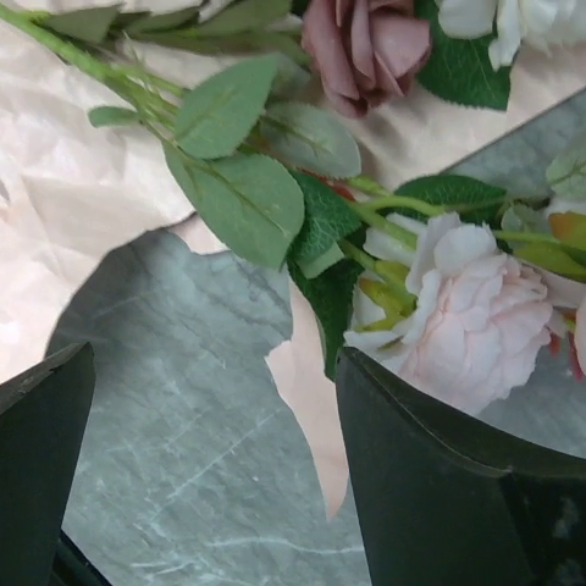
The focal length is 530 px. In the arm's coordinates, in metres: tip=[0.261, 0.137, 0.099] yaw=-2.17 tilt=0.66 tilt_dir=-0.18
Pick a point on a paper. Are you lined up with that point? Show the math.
Paper: at (418, 134)
Going straight down, the gripper lands at: (283, 279)
Offset right in the picture ≈ 0.050 m
Offset up in the picture ≈ 0.061 m
Picture right, in the arm's axes = (cos(yaw), sin(yaw)) = (cos(-2.17), sin(-2.17)) = (-0.564, -0.826)
Picture up, in the arm's axes = (-sin(yaw), cos(yaw)) = (0.826, -0.564)
Move = offset right × picture right + offset up × picture up = 0.050 × (-0.564, -0.826) + 0.061 × (0.826, -0.564) = (0.022, -0.076) m
Target = tip + move = (0.261, 0.137) + (0.022, -0.076) = (0.283, 0.061) m
Distance to move = √(0.022² + (-0.076)²) = 0.079 m
Lined up (within 0.02 m)? 0.079 ≥ 0.02, so no
